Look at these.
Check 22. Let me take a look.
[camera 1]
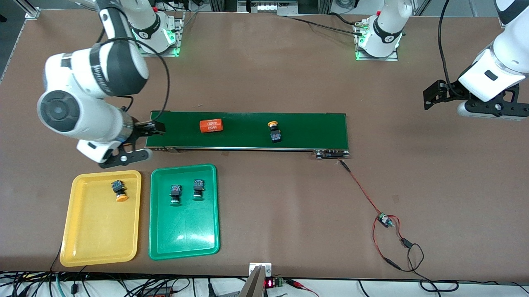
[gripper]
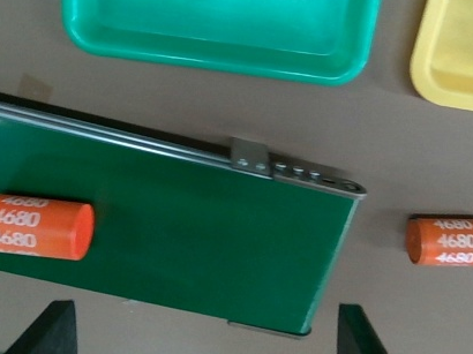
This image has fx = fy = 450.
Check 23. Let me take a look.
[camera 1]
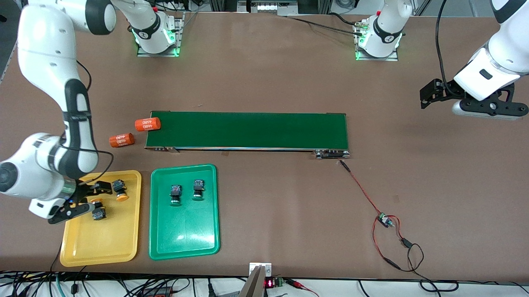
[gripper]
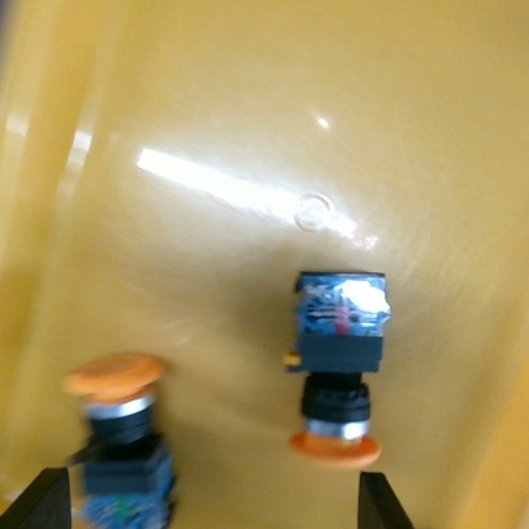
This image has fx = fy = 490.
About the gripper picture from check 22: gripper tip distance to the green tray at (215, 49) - 0.265m
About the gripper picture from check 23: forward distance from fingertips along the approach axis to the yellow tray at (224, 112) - 0.061m
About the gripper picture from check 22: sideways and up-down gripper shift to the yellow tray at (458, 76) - right 0.206m, then up 0.100m
